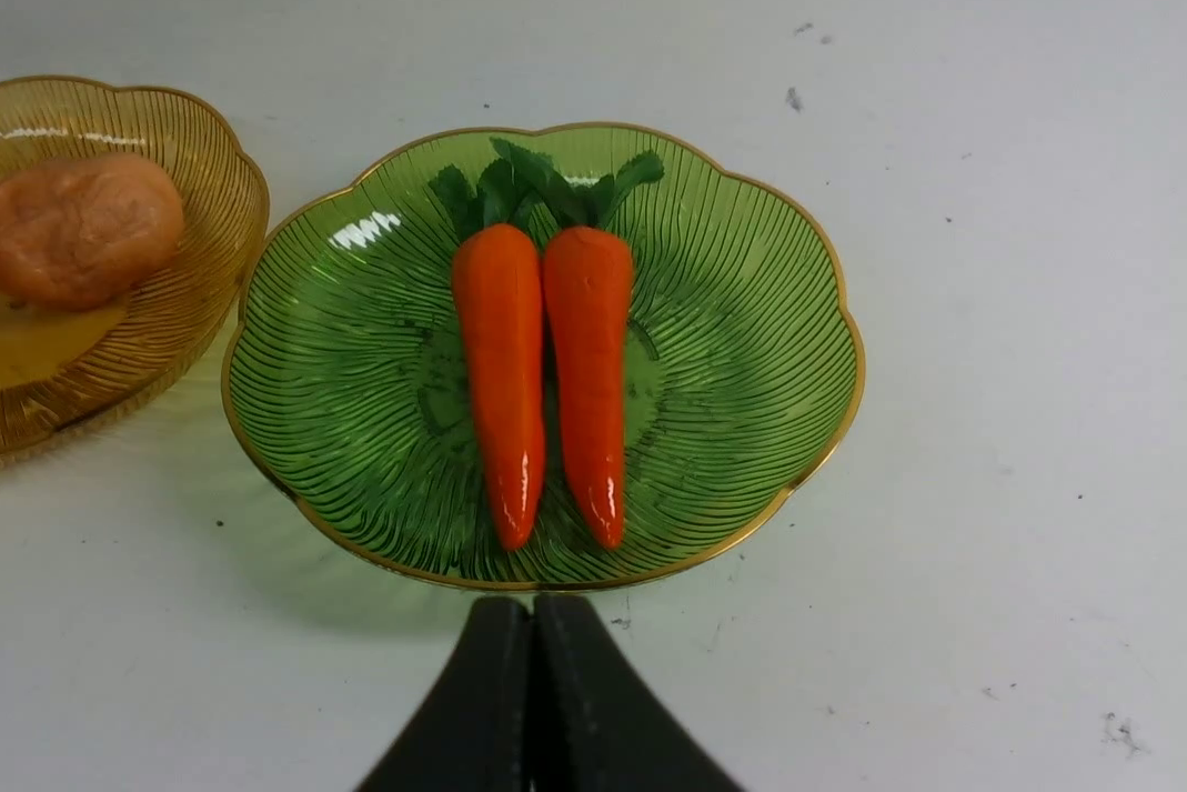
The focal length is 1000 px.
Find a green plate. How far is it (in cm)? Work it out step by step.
Position in the image: (745, 362)
Endpoints: (224, 375), (859, 341)
Size in pixels = √((859 - 224)² + (375 - 341)²) = 636 px
Physical size ≈ 24.9 cm
Distance = focal length · physical size / size in pixels = 1000 · 24.9 / 636 = 39.2 cm
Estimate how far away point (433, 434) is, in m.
0.421
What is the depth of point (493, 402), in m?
0.393
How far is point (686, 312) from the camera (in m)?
0.453
